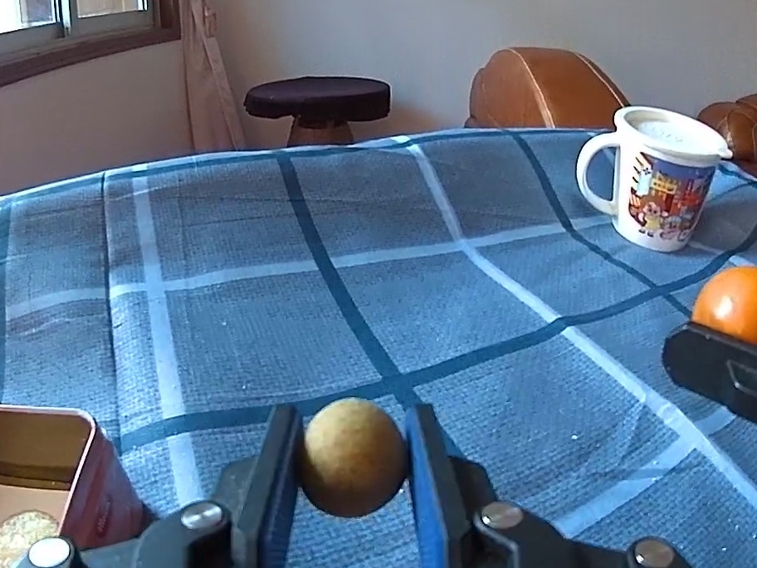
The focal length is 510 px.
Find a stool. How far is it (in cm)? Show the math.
Position in the image: (323, 103)
Opposite edges: (249, 112), (389, 108)
Size in the image = √((389 − 249)² + (112 − 108)²) = 140 px
Actual size ≈ 56.1 cm
Depth = focal length × actual size / size in the image = 510 × 56.1 / 140 = 204.4 cm
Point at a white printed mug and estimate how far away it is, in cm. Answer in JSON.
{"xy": [668, 155], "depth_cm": 30.9}
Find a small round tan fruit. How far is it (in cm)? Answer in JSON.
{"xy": [355, 458], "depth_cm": 10.1}
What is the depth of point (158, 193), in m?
0.32
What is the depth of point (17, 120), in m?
1.17
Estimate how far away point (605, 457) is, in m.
0.19
